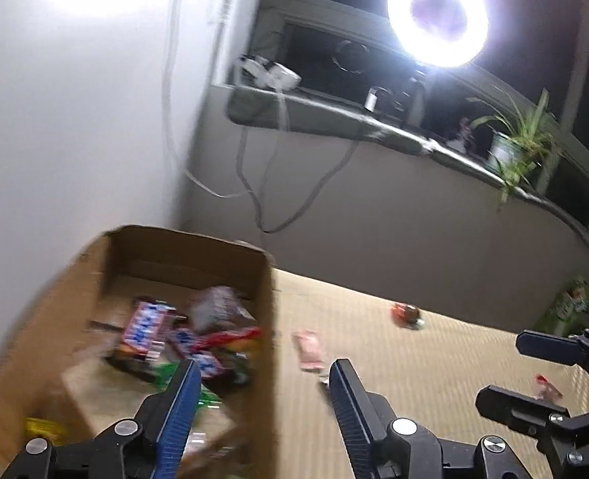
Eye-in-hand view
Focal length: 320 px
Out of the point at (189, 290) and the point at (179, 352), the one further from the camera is the point at (189, 290).
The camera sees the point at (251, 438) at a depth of 18 centimeters.
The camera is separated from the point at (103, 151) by 28 centimeters.
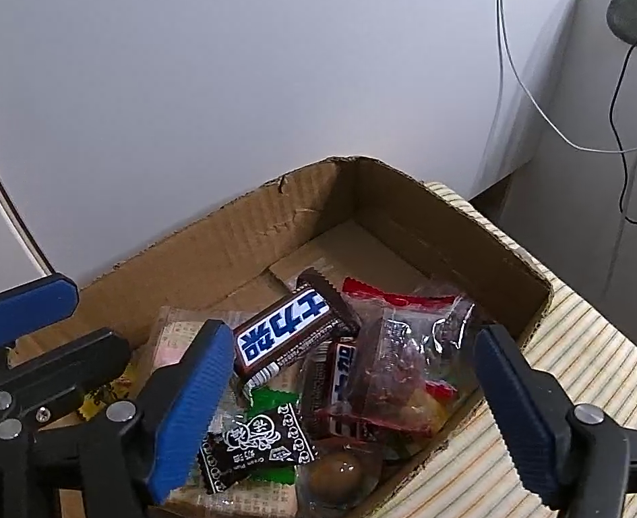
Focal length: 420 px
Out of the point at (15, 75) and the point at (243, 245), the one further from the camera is the point at (243, 245).
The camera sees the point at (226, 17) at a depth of 20 centimeters.
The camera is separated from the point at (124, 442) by 7 centimeters.
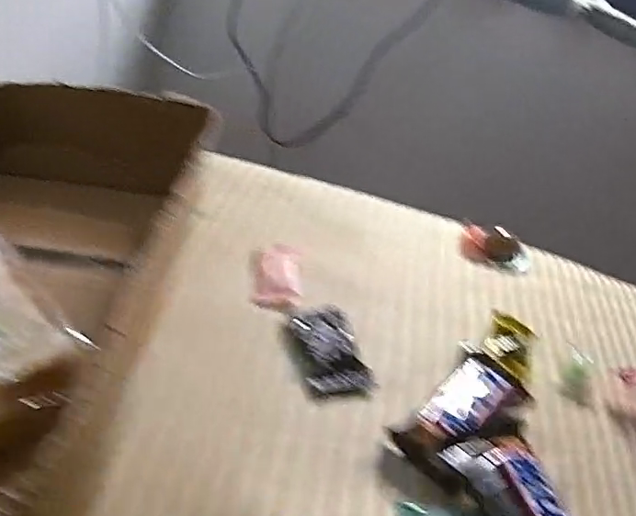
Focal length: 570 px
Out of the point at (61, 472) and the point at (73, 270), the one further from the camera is the point at (73, 270).
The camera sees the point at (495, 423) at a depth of 22 centimeters.
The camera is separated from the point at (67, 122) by 32 centimeters.
